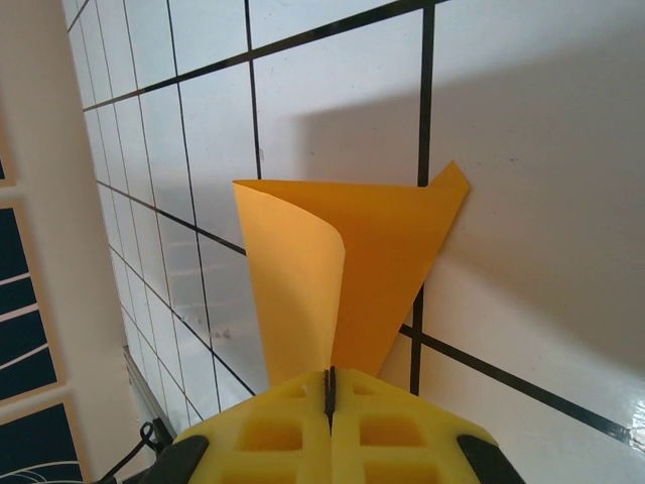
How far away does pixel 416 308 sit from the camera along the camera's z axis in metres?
0.131

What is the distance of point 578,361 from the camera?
93mm

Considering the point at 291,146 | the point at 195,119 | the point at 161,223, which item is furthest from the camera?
the point at 161,223

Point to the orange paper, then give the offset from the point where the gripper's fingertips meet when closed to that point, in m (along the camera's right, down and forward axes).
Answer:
(383, 262), offset (0.016, -0.030, 0.025)

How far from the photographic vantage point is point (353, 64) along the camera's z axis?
0.430 feet

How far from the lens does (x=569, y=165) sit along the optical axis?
8.6 centimetres

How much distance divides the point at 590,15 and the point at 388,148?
0.196 feet

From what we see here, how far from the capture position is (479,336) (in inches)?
4.48

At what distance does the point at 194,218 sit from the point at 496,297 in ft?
0.748

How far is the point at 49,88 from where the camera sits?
22.79 inches

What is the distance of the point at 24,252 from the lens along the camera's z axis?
2.001ft

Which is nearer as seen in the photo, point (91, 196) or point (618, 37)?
point (618, 37)

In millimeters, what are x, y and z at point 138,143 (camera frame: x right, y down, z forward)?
(-168, -94, 362)

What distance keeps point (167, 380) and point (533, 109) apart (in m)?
0.494

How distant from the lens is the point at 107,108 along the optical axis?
17.24 inches

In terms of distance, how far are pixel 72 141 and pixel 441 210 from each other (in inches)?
26.23

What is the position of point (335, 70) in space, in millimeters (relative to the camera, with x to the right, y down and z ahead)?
(5, -61, 138)

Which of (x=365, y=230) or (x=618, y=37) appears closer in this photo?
(x=618, y=37)
